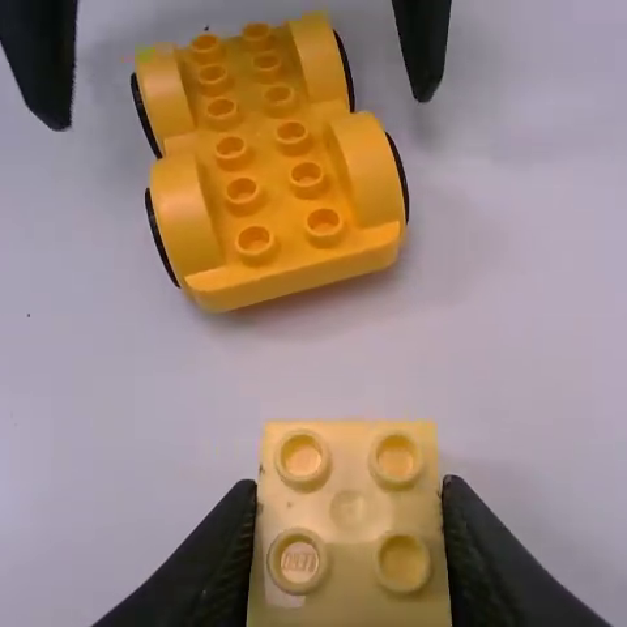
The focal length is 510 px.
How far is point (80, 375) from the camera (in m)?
0.127
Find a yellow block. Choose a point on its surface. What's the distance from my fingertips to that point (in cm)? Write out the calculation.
Where the fingertips would meet: pixel (348, 507), depth ≈ 9.5 cm
Yellow block: pixel (350, 547), depth ≈ 8.4 cm
Ahead = object depth − fingertip depth = 8.4 − 9.5 = -1.1 cm
Right of the fingertips ≈ 0.0 cm
Down from the fingertips ≈ 0.3 cm
Total distance = √(ahead² + right² + down²) = √((-1.1)² + 0.0² + 0.3²) = 1.1 cm
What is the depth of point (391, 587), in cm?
7.9
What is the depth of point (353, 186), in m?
0.115
